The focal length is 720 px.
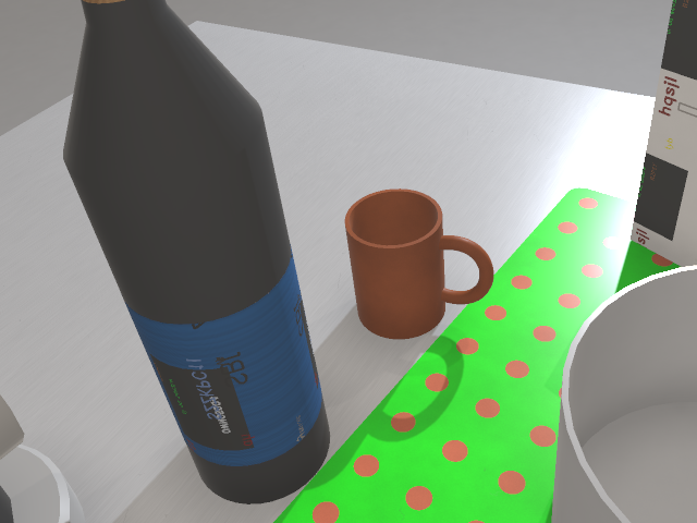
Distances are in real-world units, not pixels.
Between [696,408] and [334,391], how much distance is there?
23.2cm

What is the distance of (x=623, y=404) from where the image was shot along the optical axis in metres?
0.442

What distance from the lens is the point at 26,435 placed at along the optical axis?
500mm

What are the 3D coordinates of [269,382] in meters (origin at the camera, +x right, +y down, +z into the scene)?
(-0.041, 0.063, 0.379)

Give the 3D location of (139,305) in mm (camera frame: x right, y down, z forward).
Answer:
(-98, 21, 341)

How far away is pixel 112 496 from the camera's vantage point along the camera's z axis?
1.491ft

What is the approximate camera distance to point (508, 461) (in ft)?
1.443

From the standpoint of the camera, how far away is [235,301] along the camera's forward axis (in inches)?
13.27

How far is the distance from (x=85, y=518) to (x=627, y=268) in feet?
1.379

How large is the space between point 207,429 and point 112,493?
0.358ft

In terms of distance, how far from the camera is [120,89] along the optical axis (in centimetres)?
28.1

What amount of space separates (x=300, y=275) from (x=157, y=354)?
0.239 metres

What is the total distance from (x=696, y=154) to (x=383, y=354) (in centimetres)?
25.7

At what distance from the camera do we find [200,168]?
0.957 ft

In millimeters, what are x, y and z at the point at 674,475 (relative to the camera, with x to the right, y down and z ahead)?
(189, 124, 415)

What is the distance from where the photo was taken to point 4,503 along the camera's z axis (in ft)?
1.330

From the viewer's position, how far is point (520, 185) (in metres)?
0.654
